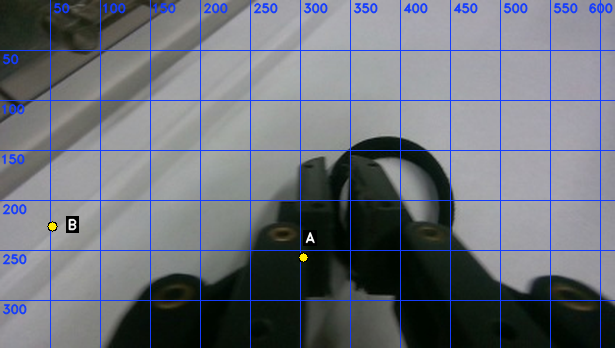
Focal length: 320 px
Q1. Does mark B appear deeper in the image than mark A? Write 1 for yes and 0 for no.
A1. 1

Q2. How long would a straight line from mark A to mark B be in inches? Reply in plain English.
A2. Straight line: 3.9 inches.

